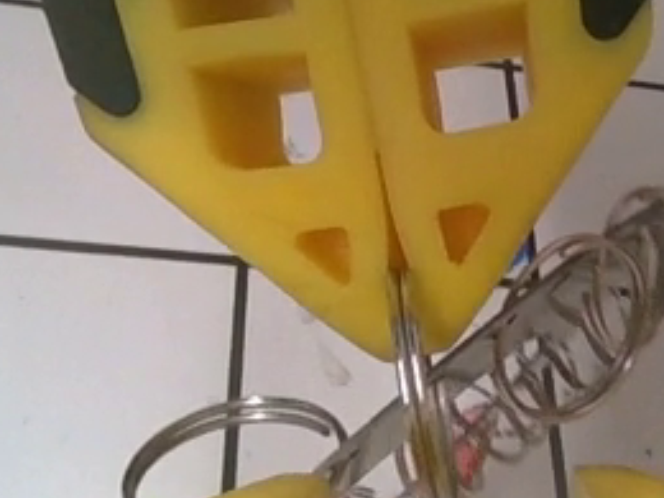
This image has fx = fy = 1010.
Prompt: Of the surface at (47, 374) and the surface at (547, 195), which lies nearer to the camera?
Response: The surface at (547, 195)

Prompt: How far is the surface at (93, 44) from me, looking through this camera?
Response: 0.087 meters

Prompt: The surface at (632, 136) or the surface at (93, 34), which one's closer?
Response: The surface at (93, 34)

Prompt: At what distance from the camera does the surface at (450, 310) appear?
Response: 0.094 meters

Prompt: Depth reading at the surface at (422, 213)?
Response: 0.090 meters

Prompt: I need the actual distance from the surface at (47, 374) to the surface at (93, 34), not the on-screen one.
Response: 0.229 meters

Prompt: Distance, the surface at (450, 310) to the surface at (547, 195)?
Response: 0.014 meters

